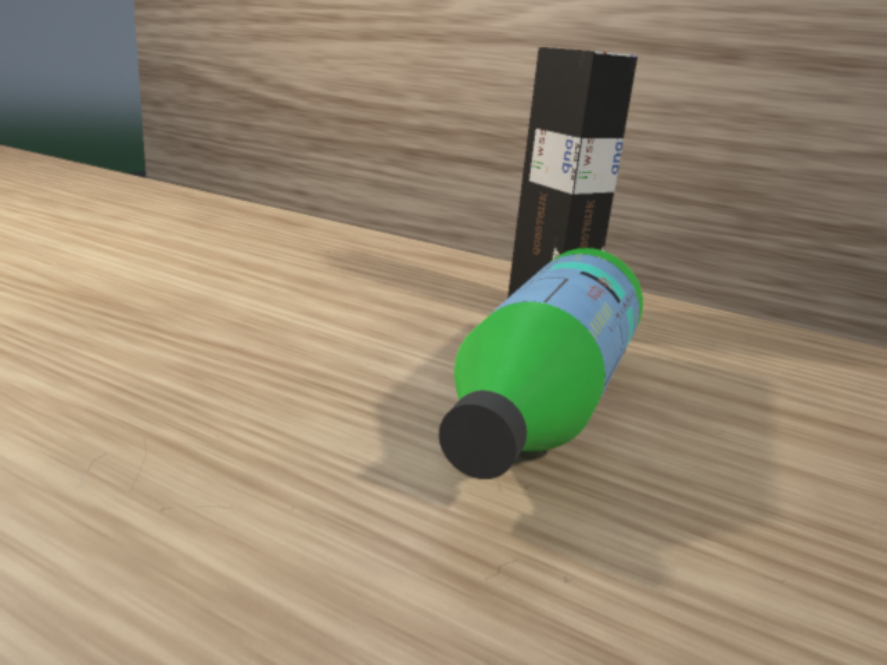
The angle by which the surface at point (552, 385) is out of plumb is 32°.
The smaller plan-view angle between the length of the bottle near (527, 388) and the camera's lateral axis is 67°.
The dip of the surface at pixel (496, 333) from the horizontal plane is 36°.
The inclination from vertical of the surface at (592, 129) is 0°.
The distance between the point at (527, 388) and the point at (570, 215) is 18 centimeters.
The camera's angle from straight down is 68°.
